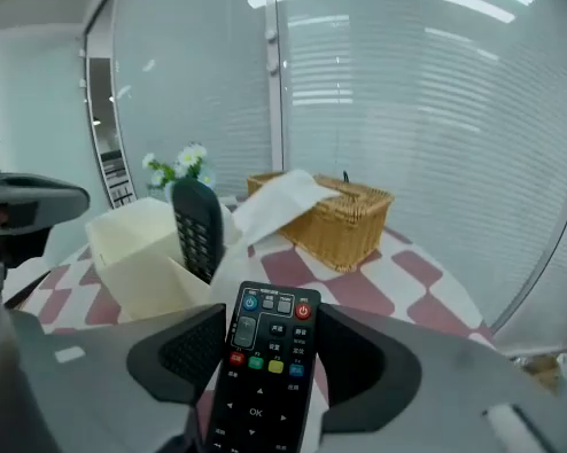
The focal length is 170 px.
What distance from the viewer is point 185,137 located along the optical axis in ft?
1.973

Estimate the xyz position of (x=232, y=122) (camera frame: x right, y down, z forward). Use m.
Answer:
(-0.167, -0.348, 0.508)

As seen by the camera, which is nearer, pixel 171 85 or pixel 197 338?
pixel 197 338

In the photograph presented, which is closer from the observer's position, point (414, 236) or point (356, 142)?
point (356, 142)

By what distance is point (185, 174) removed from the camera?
0.967ft

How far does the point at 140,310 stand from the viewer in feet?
0.411

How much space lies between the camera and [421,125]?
1.076 ft

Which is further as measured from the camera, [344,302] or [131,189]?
[131,189]

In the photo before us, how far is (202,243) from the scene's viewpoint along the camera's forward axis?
0.373ft

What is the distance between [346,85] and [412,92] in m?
0.166

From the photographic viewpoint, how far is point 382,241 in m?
0.321

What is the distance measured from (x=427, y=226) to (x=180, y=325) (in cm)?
59.4

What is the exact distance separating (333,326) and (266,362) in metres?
0.041

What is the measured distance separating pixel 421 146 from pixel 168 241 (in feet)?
1.801

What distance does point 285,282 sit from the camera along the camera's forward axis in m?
0.237

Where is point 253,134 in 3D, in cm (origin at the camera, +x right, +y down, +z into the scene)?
(-9.5, -29.3, 50.6)

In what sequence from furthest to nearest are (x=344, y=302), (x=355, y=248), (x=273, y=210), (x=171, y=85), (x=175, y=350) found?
(x=171, y=85)
(x=273, y=210)
(x=355, y=248)
(x=344, y=302)
(x=175, y=350)

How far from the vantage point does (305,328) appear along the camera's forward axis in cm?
8.7

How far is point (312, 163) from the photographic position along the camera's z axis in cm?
48.1

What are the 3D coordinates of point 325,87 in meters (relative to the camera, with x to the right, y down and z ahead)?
(0.112, -0.358, 0.370)

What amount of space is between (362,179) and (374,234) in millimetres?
246

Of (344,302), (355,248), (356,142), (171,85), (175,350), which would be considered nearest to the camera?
(175,350)

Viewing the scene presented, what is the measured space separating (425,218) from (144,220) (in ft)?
2.064
